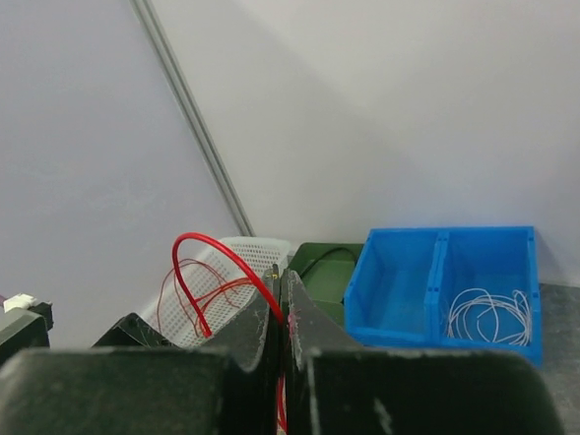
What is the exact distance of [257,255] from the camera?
98.8cm

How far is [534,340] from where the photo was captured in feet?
1.811

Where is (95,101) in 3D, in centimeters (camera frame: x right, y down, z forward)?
(-39.4, -23.3, 77.2)

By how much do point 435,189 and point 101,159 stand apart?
67.6 centimetres

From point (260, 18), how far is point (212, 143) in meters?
0.353

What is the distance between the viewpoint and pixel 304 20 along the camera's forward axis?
2.270 feet

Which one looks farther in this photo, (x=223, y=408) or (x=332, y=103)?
(x=332, y=103)

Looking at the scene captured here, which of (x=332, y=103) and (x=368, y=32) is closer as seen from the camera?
(x=368, y=32)

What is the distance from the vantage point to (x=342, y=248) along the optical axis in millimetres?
927

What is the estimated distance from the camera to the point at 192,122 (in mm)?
950

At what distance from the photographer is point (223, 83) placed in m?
0.865

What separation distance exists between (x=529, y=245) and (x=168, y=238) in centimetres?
75.6

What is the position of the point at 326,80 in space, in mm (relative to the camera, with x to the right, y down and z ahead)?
(69, -261, 736)

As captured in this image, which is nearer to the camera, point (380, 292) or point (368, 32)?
point (368, 32)

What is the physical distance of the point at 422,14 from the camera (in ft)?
1.945

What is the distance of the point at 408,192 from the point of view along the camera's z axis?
31.06 inches

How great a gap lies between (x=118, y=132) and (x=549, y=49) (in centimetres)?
78.0

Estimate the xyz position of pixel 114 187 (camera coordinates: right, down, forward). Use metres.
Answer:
(-0.373, -0.064, 0.812)

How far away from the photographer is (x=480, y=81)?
0.604m

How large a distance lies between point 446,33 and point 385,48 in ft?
0.322

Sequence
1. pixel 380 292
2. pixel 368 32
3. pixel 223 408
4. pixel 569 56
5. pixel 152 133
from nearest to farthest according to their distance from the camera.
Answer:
pixel 223 408 < pixel 569 56 < pixel 368 32 < pixel 380 292 < pixel 152 133

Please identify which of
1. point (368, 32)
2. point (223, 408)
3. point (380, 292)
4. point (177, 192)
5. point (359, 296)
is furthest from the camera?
point (177, 192)

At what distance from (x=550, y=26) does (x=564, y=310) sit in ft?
1.494
